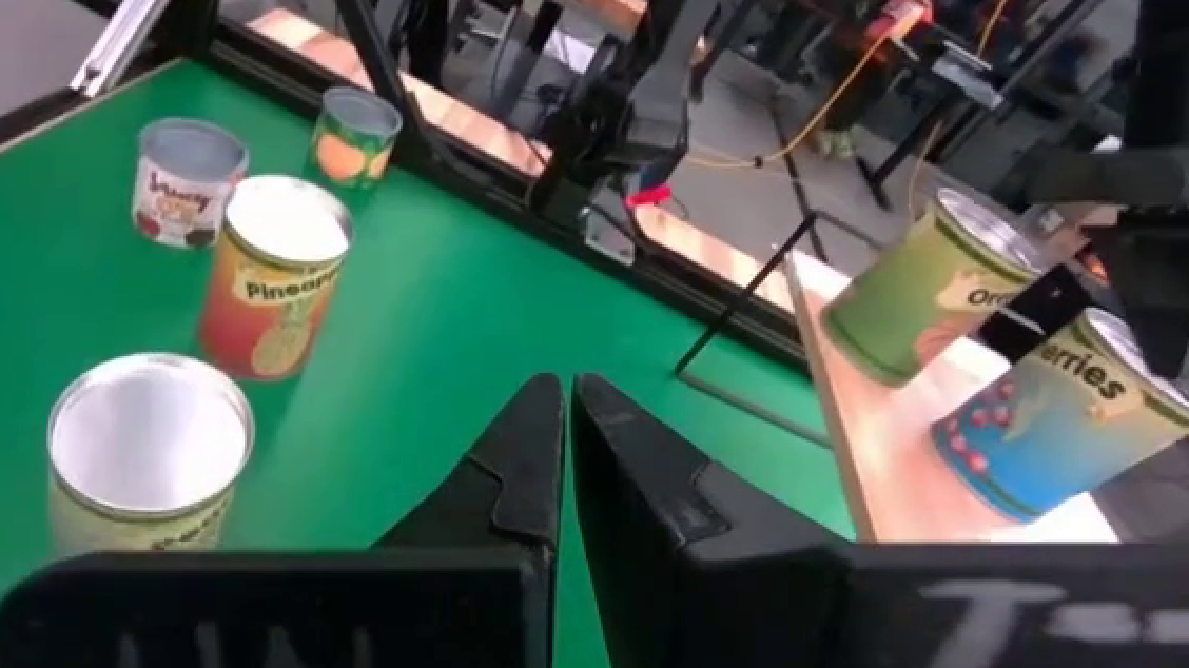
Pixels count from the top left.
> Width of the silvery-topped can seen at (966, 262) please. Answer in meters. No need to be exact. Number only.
0.06
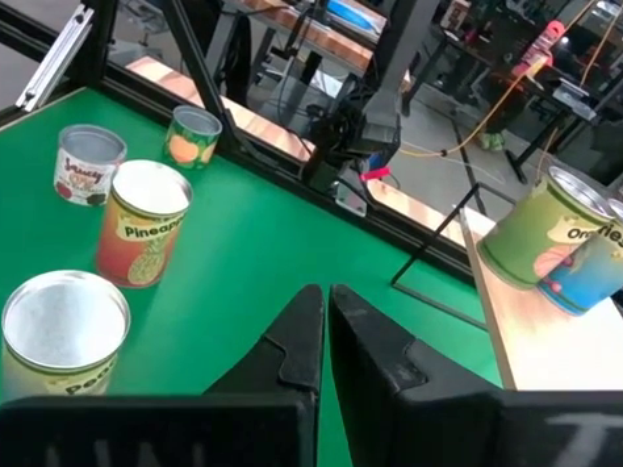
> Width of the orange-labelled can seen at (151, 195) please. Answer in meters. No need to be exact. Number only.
0.06
